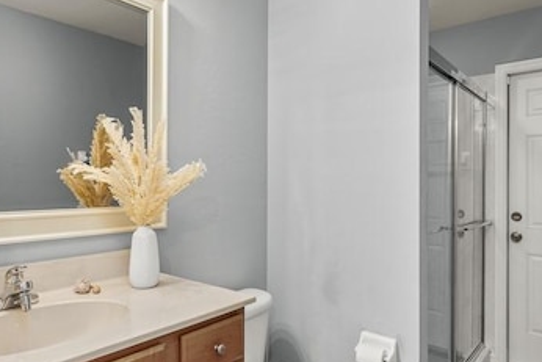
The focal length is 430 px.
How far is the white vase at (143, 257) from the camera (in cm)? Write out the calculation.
Endpoints: (144, 226), (143, 289)
True size ≈ 21.6 cm
Size in pixels = √((144 − 143)² + (289 − 226)²) = 63 px
Distance from the camera = focal length × true size / size in pixels = 430 × 21.6 / 63 = 147.4 cm
